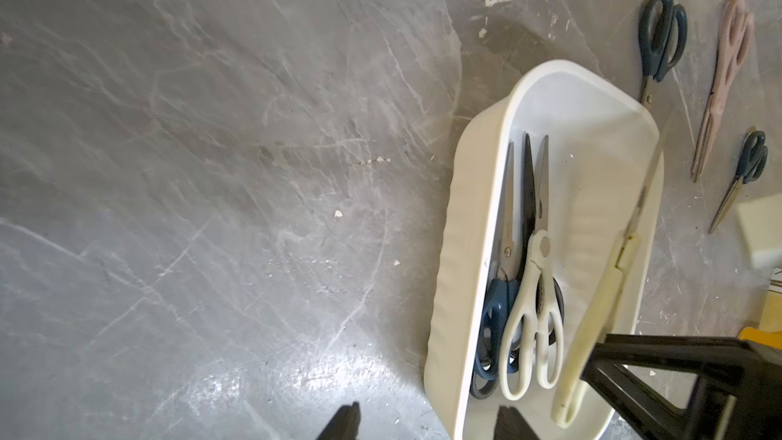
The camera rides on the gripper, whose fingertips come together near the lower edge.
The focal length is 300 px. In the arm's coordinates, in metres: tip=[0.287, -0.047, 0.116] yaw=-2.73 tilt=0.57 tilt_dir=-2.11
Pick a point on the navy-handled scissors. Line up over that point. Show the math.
Navy-handled scissors: pixel (654, 35)
Going straight down, the gripper lands at: (345, 315)
Gap right in the picture ≈ 0.318 m
Gap up in the picture ≈ 0.223 m
Picture right, in the arm's axes = (cos(yaw), sin(yaw)) = (cos(-2.73), sin(-2.73)) = (-0.916, -0.400)
Picture up, in the arm's axes = (-sin(yaw), cos(yaw)) = (0.400, -0.916)
Move = gap right · picture right + gap up · picture up = 0.318 · (-0.916, -0.400) + 0.223 · (0.400, -0.916) = (-0.202, -0.331) m
Target = tip + move = (0.287, -0.047) + (-0.202, -0.331) = (0.085, -0.378) m
Distance to move = √((-0.202)² + (-0.331)²) = 0.388 m
Lined up to begin with (within 0.02 m)? 0.388 ≥ 0.02, so no
